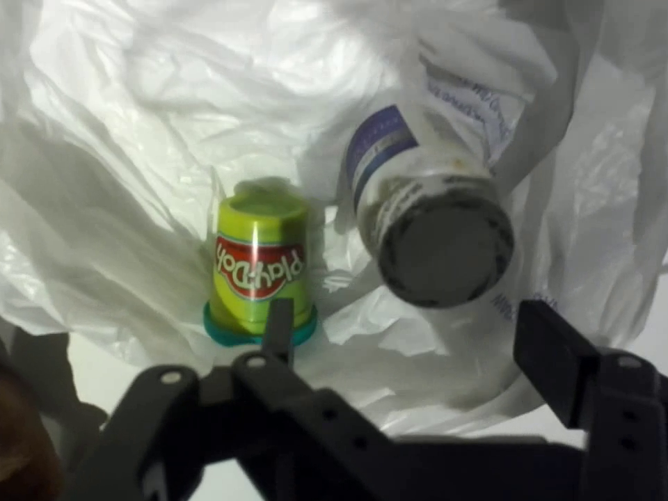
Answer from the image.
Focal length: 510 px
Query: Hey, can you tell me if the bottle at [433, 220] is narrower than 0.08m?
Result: Yes.
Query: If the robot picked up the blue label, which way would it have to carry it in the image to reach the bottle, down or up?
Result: down
